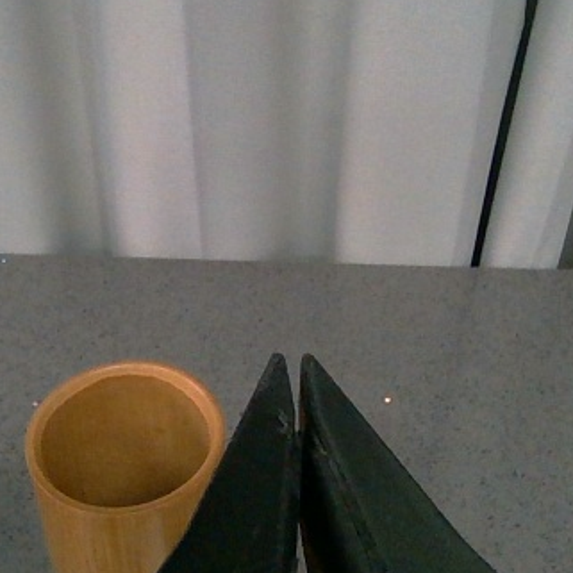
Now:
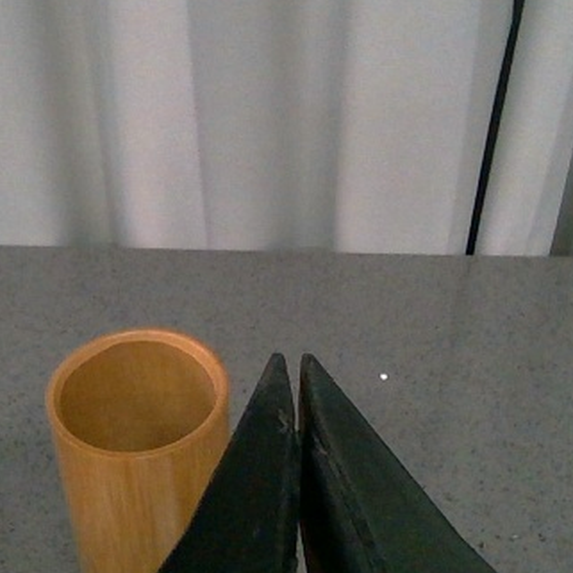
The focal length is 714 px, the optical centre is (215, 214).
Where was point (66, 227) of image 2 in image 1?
[56, 234]
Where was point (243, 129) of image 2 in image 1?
[241, 135]
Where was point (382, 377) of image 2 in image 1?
[386, 400]
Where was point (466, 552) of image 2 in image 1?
on the gripper
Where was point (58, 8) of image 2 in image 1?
[46, 6]
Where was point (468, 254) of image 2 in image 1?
[474, 266]
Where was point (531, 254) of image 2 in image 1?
[539, 267]
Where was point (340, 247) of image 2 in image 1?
[340, 258]
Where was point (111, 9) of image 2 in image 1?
[102, 9]
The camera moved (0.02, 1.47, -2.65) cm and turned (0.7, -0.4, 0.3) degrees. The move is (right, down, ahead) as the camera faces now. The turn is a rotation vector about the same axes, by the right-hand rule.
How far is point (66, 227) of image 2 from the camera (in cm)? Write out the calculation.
In image 1: (56, 234)
Lens distortion: small
With the camera's turn undone = (56, 234) rotated by (-0.7, 0.4, -0.3) degrees = (61, 244)
Shift in y = 244 - 227 = 17 px
Pixels from centre = 244 - 214 = 30 px
Depth = (focal length * move down - pixels from centre * move ahead) / shift = (714 * 1.47 - 30 * (-2.65)) / 17 = (1049.58 - (-79.5)) / 17 = 1129.08 / 17 = 66.4 cm
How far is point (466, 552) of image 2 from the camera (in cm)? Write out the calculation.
In image 1: it moves with the camera, so can't triangulate
Depth: about 6.5 cm
